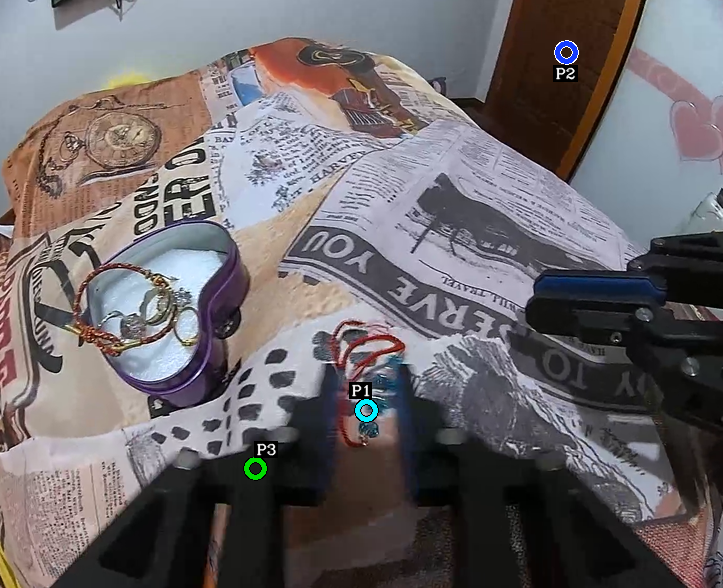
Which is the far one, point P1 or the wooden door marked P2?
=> wooden door marked P2
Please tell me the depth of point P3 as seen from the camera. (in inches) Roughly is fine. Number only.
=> 3
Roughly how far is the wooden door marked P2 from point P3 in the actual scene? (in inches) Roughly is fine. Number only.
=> 81
